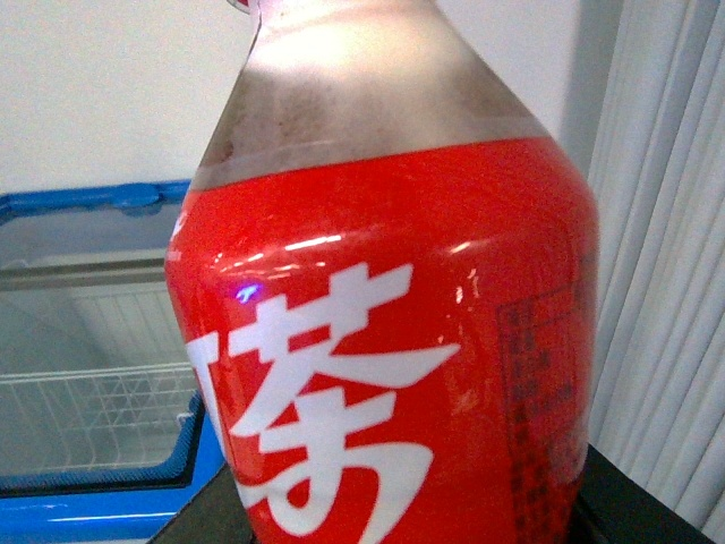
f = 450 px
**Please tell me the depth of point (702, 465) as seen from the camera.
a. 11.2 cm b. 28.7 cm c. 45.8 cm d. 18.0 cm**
c

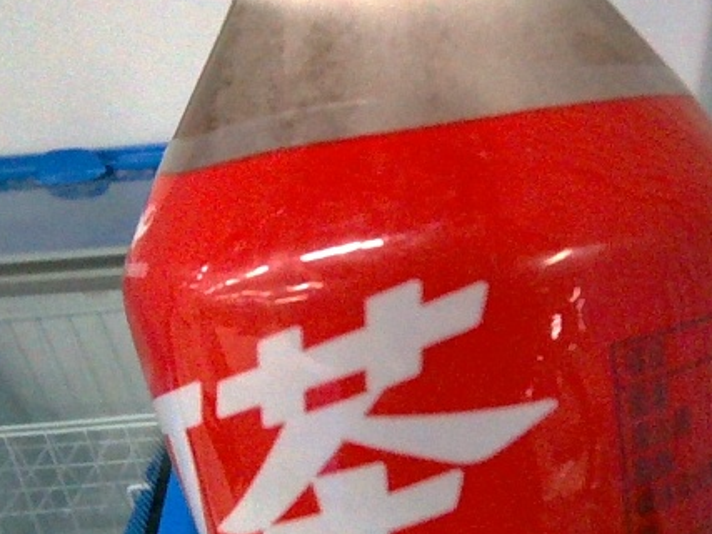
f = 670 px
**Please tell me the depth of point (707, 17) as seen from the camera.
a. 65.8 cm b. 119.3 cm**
a

